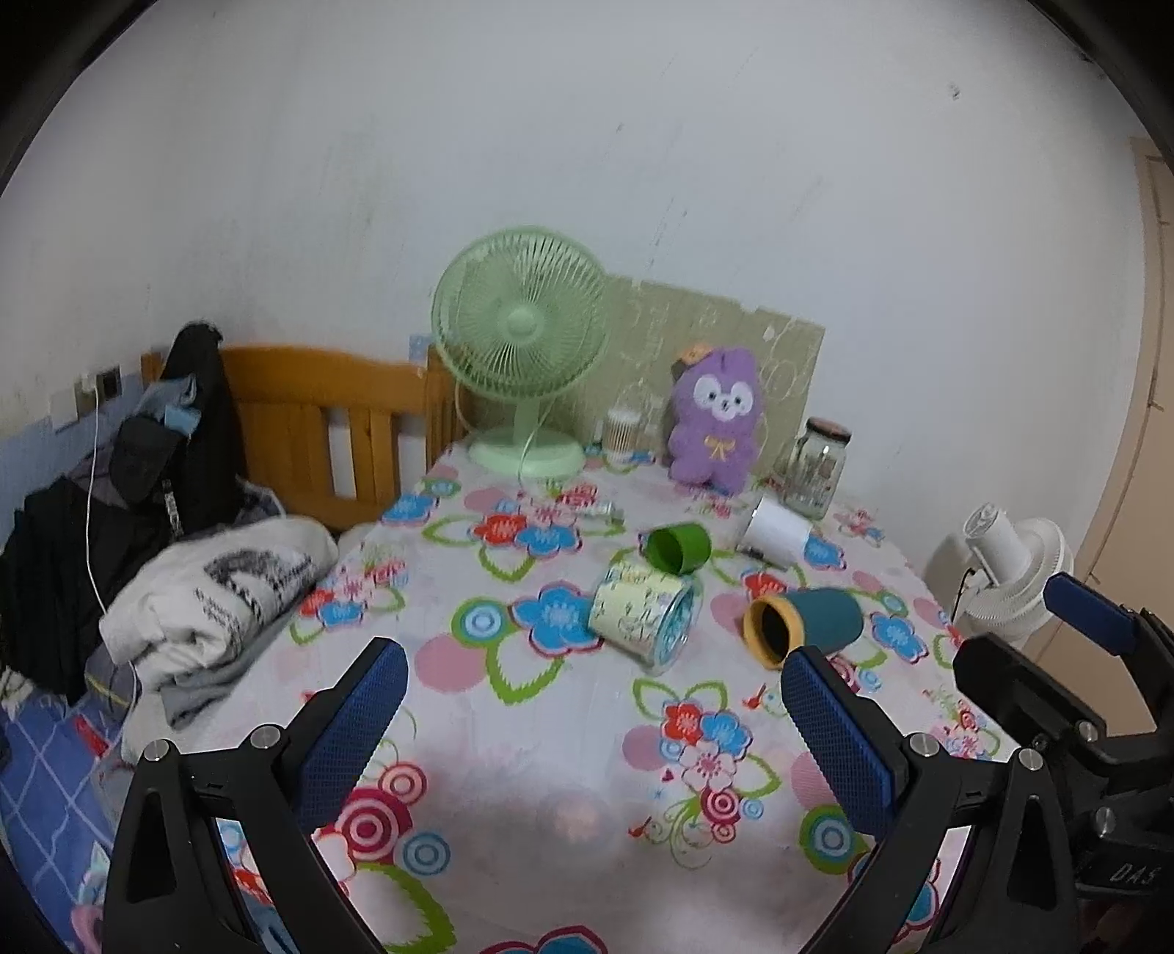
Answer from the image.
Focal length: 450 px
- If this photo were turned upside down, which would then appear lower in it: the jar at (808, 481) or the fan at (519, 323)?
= the fan
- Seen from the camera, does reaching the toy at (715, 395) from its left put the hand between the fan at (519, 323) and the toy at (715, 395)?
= yes
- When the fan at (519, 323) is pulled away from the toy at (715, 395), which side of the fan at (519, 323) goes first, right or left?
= left
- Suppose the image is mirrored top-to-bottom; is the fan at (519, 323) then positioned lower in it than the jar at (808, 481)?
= yes
